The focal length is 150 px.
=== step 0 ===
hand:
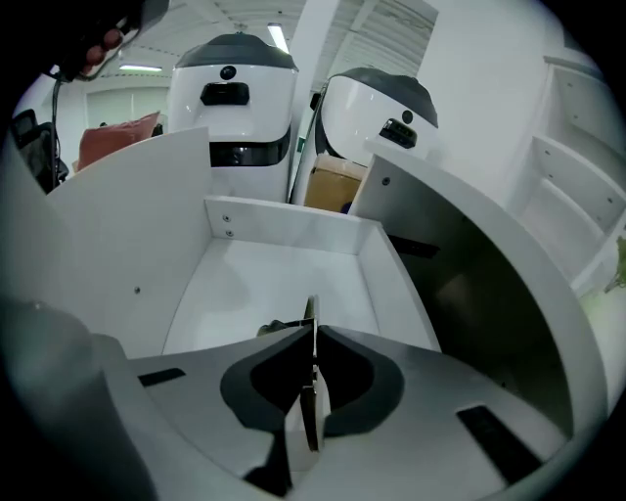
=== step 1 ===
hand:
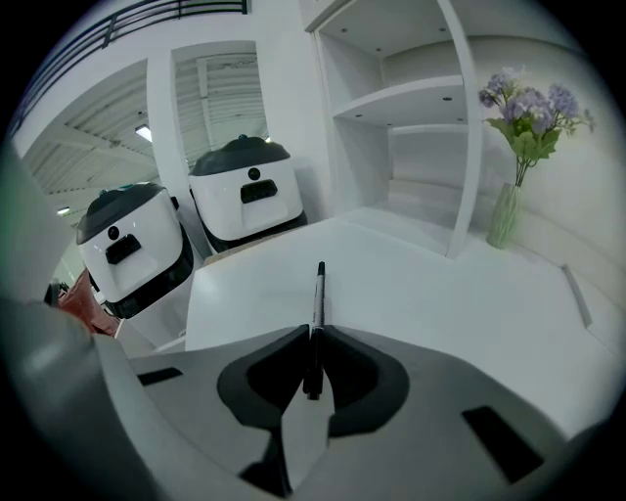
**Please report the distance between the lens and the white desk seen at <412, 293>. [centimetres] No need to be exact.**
16

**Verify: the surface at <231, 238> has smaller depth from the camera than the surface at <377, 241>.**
no

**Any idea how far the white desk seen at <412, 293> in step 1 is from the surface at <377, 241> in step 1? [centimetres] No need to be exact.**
13

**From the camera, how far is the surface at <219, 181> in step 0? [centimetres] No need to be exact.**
52

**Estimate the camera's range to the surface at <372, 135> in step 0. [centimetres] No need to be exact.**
45

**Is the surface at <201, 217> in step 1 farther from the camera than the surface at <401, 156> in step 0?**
yes

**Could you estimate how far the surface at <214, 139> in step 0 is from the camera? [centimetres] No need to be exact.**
40

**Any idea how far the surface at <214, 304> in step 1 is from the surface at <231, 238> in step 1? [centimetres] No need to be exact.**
52

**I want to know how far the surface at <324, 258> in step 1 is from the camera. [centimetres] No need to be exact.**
24

